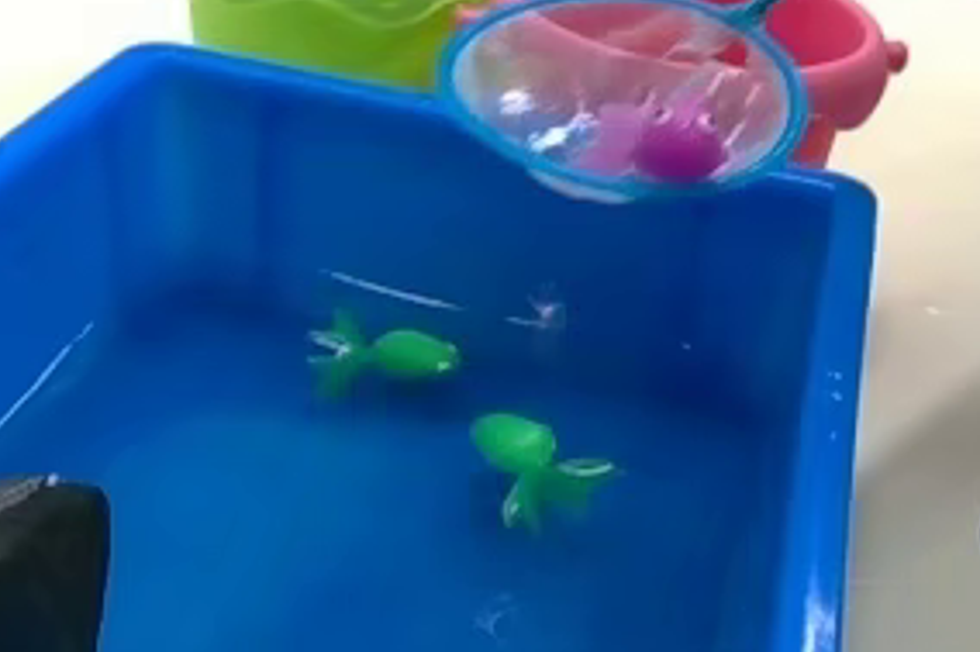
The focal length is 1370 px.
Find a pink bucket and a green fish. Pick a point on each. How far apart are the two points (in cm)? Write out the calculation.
Pink bucket: pixel (843, 56), depth ≈ 34.0 cm
Green fish: pixel (405, 357), depth ≈ 36.0 cm
Difference across the image ≈ 13.3 cm
Depth difference = 36.0 - 34.0 = 2.0 cm
Total distance = √(difference across the image² + depth difference²) = √(13.3² + 2.0²) = 13.4 cm
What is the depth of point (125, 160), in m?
0.346
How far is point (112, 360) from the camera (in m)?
0.357
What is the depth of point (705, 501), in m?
0.331
